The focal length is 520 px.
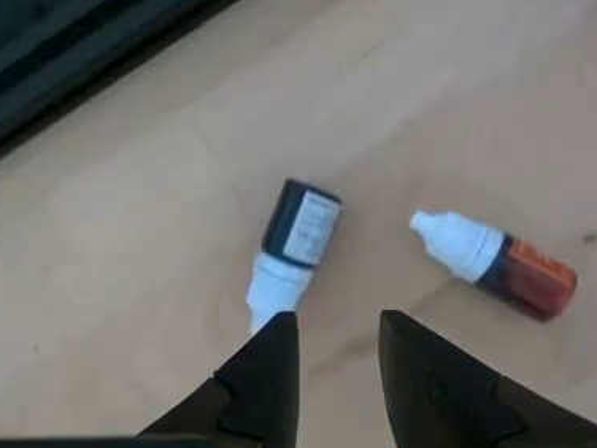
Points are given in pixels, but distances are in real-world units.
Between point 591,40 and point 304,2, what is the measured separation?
0.294 ft

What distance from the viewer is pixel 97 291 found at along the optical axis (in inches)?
6.71

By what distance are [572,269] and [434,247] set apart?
46 millimetres

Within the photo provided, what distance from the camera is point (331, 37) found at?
0.544ft

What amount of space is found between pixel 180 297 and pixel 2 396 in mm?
73

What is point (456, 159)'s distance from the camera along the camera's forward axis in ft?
0.533

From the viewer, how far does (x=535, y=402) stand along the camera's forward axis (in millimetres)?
67

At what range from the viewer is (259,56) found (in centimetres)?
16.7

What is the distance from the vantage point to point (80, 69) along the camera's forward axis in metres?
0.156

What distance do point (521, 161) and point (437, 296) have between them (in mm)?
49

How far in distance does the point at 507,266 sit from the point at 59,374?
0.148m

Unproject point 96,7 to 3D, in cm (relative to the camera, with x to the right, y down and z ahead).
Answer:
(-6.0, -6.4, 15.1)

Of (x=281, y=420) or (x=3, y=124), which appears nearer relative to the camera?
(x=281, y=420)

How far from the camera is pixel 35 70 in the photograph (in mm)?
157

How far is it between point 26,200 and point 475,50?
0.510 feet

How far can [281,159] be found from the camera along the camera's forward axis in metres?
0.166

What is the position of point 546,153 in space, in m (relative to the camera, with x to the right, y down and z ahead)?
(0.077, -0.022, 0.161)

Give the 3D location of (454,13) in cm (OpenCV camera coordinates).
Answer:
(4.9, -6.6, 16.3)

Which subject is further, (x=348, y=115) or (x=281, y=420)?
(x=348, y=115)

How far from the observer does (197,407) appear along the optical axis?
65 millimetres
